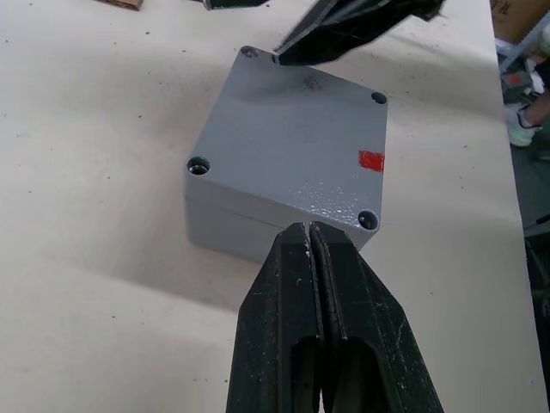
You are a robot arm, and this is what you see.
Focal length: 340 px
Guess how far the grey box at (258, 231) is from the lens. About 5.3 inches
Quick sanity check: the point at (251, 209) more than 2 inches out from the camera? Yes
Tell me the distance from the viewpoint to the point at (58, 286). About 5.2 inches
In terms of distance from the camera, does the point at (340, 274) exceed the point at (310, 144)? No
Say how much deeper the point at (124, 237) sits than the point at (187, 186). About 1.2 inches
